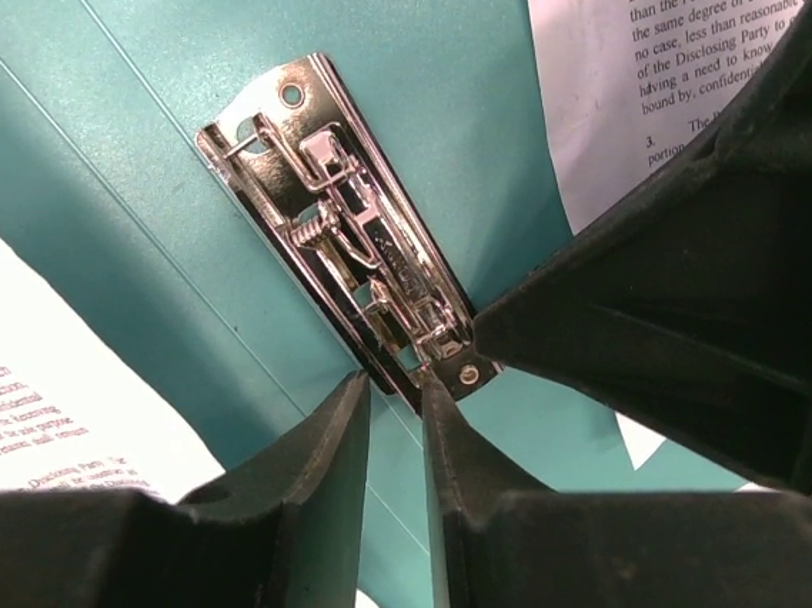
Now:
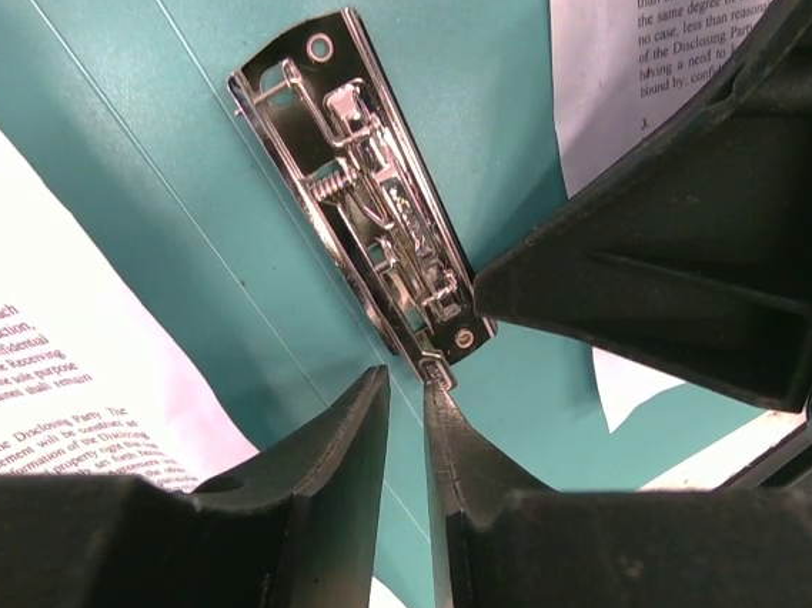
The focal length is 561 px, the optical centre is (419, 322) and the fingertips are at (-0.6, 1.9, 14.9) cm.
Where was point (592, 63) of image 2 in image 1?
[585, 83]
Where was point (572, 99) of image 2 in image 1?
[566, 122]
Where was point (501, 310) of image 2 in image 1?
[500, 354]
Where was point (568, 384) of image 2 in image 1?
[590, 416]
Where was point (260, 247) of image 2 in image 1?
[248, 293]
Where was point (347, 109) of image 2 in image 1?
[323, 153]
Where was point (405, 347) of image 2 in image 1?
[399, 386]
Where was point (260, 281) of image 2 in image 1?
[252, 326]
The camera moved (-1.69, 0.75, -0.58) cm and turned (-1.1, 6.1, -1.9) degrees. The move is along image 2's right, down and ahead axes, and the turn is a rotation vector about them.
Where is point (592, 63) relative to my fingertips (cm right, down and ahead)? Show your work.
In image 1: (585, 83)
Lens distortion: small
With the camera's turn undone = (585, 83) rotated by (1.1, -6.1, 1.9) degrees = (531, 81)
Parallax in x = 531 − 592 = -61 px
Pixels from centre = 531 − 419 = 112 px
Depth = (focal length × move right − pixels from centre × move ahead) ÷ parallax = (561 × (-1.69) − 112 × (-0.58)) ÷ (-61) = (-948.09 − (-64.96)) ÷ (-61) = -883.13 ÷ (-61) = 14.5 cm
Right of the camera = (x − centre x) × depth ÷ focal length = (592 − 419) × 14.5 ÷ 561 = 4.5 cm
Down from the camera = (y − centre y) × depth ÷ focal length = (63 − 322) × 14.5 ÷ 561 = -6.7 cm
Offset = (right, down, depth) − fingertips = (4.5, -6.7, 14.5) − (-0.6, 1.9, 14.9) = (5.1, -8.6, -0.4) cm
Between the fingers? no
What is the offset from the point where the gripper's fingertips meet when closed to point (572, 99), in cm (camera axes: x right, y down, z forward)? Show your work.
In image 1: (566, 122)
Lens distortion: small
With the camera's turn undone = (566, 122) rotated by (1.1, -6.1, 1.9) degrees = (511, 118)
Parallax in x = 511 − 572 = -61 px
Pixels from centre = 511 − 419 = 92 px
Depth = (focal length × move right − pixels from centre × move ahead) ÷ parallax = (561 × (-1.69) − 92 × (-0.58)) ÷ (-61) = (-948.09 − (-53.36)) ÷ (-61) = -894.73 ÷ (-61) = 14.7 cm
Right of the camera = (x − centre x) × depth ÷ focal length = (572 − 419) × 14.7 ÷ 561 = 4.0 cm
Down from the camera = (y − centre y) × depth ÷ focal length = (99 − 322) × 14.7 ÷ 561 = -5.8 cm
Offset = (right, down, depth) − fingertips = (4.0, -5.8, 14.7) − (-0.6, 1.9, 14.9) = (4.6, -7.7, -0.2) cm
Between the fingers? no
